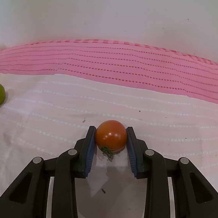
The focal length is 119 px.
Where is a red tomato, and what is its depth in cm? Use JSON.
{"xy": [111, 135], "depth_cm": 10.1}
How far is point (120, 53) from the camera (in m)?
0.24
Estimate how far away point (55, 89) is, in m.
0.17
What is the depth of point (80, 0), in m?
0.20
